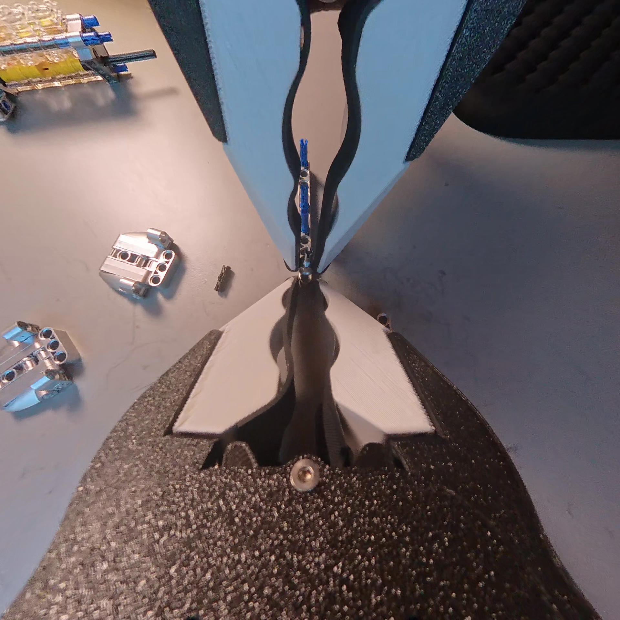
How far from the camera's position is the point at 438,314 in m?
0.152

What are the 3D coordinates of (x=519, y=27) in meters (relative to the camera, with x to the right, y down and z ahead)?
(0.152, -0.205, 0.189)

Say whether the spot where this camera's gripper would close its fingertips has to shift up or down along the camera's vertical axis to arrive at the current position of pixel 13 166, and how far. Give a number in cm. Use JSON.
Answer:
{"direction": "up", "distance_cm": 8.3}

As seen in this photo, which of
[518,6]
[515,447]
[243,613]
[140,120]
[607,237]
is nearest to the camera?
[243,613]

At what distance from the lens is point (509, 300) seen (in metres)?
0.155

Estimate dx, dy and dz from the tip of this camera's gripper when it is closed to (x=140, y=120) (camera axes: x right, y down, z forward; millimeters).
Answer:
(-122, -123, 36)

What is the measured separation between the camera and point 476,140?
0.186m

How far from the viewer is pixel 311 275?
0.154 meters

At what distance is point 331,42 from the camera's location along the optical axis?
0.211 m

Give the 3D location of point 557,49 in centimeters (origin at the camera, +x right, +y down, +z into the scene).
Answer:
(17.5, -18.3, 18.3)

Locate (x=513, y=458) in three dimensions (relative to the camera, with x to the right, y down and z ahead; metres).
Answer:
(0.104, 0.075, 0.132)

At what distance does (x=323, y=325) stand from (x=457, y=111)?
0.614 ft

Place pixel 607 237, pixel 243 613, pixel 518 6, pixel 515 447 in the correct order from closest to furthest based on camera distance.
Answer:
pixel 243 613
pixel 518 6
pixel 515 447
pixel 607 237

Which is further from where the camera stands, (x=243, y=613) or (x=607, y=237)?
(x=607, y=237)

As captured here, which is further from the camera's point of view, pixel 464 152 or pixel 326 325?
pixel 464 152

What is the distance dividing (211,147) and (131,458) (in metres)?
0.195

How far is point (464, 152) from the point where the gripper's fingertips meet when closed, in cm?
14.9

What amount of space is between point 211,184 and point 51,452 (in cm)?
17.4

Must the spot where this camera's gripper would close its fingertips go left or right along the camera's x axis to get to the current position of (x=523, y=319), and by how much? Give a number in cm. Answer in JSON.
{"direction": "right", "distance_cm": 12.4}

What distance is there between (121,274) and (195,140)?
0.358ft

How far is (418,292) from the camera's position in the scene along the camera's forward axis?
0.511ft

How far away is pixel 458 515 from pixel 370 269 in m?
0.129

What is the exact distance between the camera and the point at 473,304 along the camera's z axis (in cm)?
15.4

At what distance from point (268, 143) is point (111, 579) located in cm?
10.7

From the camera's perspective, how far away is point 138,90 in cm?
19.5

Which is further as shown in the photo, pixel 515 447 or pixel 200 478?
pixel 515 447

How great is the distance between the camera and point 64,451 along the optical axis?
13.1 cm
